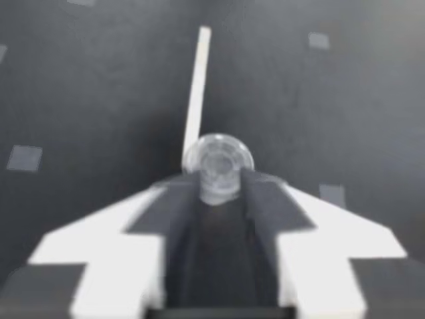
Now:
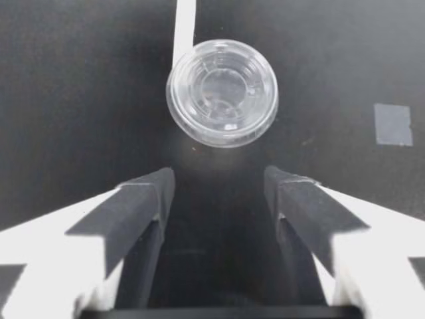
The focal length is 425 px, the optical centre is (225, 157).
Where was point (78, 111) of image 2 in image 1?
[113, 178]
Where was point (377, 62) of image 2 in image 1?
[321, 156]
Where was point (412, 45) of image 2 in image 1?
[345, 146]
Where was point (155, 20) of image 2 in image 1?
[169, 122]
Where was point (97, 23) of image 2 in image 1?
[130, 122]
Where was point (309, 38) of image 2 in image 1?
[274, 138]
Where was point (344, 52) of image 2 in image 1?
[298, 148]
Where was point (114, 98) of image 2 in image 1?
[139, 171]
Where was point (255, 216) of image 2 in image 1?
[235, 255]
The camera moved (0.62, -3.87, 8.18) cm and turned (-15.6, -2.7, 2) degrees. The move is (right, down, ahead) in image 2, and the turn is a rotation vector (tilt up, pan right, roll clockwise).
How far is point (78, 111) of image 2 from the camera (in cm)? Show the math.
Same point in image 1: (113, 178)
Lens distortion: small
Without the rotation = (113, 178) rotated by (15.6, 2.7, -2) degrees = (131, 65)
Disparity in x = 131 - 78 = 53 px
Pixels from centre = 131 - 225 = -94 px
Depth = (focal length * move right - pixels from centre * move ahead) / disparity = (425 * 0.62 - (-94) * 8.18) / 53 = (263.5 - (-768.92)) / 53 = 1032.42 / 53 = 19.5 cm
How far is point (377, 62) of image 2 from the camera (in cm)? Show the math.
Same point in image 1: (321, 156)
Lens distortion: small
Without the rotation = (321, 156) rotated by (15.6, 2.7, -2) degrees = (345, 33)
Disparity in x = 345 - 377 = -32 px
Pixels from centre = 345 - 225 = 120 px
Depth = (focal length * move right - pixels from centre * move ahead) / disparity = (425 * 0.62 - 120 * 8.18) / (-32) = (263.5 - 981.6) / (-32) = -718.1 / (-32) = 22.4 cm
